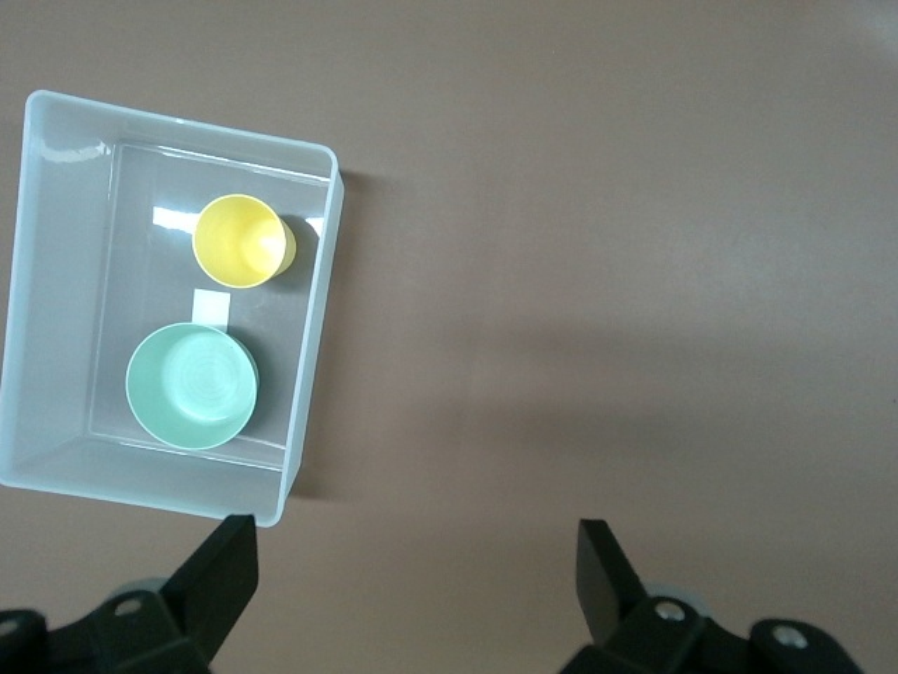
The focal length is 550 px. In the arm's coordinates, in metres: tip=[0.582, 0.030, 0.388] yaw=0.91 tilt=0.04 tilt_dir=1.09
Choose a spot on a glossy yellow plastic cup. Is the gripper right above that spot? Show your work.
Glossy yellow plastic cup: at (244, 245)
Going straight down, the gripper lands at: (428, 373)
Offset right in the picture ≈ -0.175 m
Offset up in the picture ≈ 0.131 m
Picture right, in the arm's axes = (cos(yaw), sin(yaw)) = (cos(0.91), sin(0.91)) = (0.614, 0.790)
Picture up, in the arm's axes = (-sin(yaw), cos(yaw)) = (-0.790, 0.614)
Move = offset right · picture right + offset up · picture up = -0.175 · (0.614, 0.790) + 0.131 · (-0.790, 0.614) = (-0.211, -0.058) m
Goal = tip + move = (0.582, 0.030) + (-0.211, -0.058) = (0.371, -0.028) m
Distance to move = √((-0.211)² + (-0.058)²) = 0.219 m
Lined up (within 0.02 m)? 0.219 ≥ 0.02, so no
